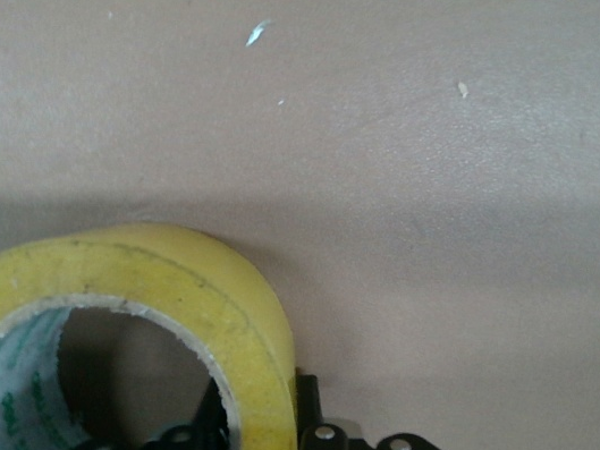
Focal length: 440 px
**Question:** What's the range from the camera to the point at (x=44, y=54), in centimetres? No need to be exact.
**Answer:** 15 cm or so.

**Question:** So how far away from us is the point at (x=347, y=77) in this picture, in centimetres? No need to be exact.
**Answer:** It's roughly 15 cm from the lens.

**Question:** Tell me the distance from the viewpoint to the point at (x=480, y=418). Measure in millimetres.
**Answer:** Around 160 mm.

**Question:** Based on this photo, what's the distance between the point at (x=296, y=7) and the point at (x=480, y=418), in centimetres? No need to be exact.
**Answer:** It comes to 16 cm.

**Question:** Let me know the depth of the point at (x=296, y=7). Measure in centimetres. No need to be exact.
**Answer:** Approximately 15 cm.

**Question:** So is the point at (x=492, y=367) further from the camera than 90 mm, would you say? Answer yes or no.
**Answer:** yes

